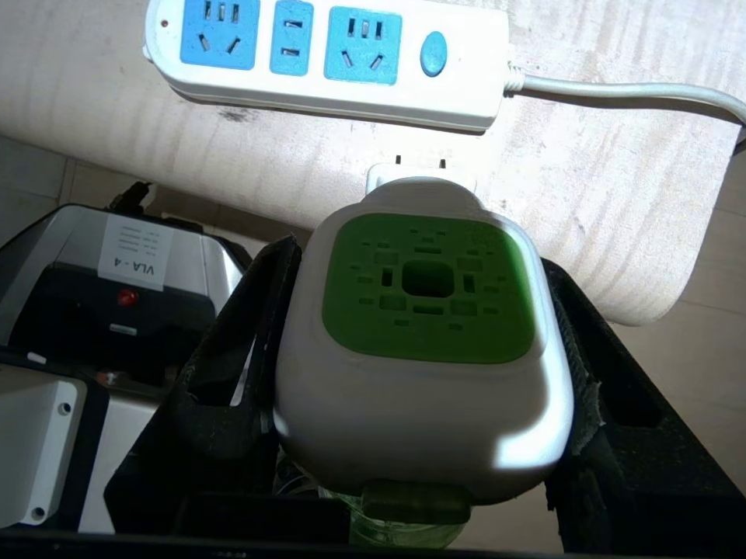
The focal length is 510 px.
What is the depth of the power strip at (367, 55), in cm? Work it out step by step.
Physical span ≈ 18.3 cm
Edges: (146, 31), (510, 72)
Span in the image = √((510 − 146)² + (72 − 31)²) = 366 px
Depth = focal length × physical span / span in the image = 510 × 18.3 / 366 = 25.5 cm
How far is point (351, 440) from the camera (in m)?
0.08
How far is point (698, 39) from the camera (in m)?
0.28
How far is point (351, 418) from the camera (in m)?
0.08
